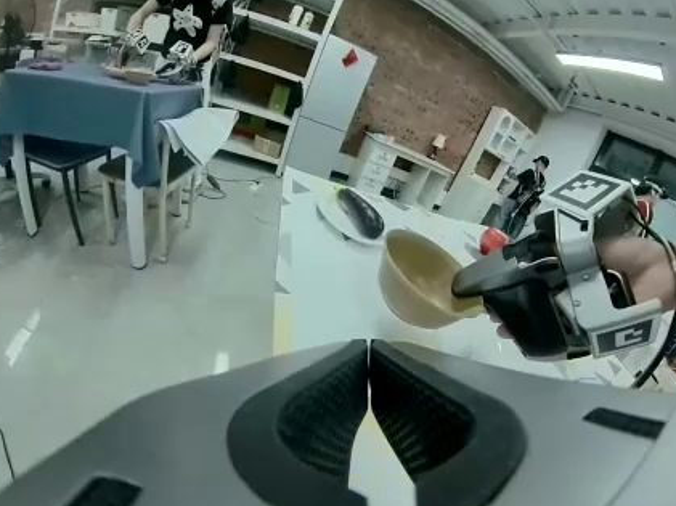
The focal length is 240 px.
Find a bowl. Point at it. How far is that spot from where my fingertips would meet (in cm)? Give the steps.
Where the fingertips would meet: pixel (381, 333), depth: about 11.0 cm
Bowl: pixel (424, 277), depth: about 27.0 cm
Ahead = object depth - fingertip depth = 27.0 - 11.0 = 16.0 cm
Right of the fingertips: about 6.0 cm
Down from the fingertips: about 1.0 cm
Total distance = sqrt(ahead^2 + right^2 + down^2) = sqrt(16.0^2 + 6.0^2 + 1.0^2) = 17.1 cm
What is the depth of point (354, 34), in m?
2.425
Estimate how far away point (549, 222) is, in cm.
18.6
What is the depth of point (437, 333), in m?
0.275
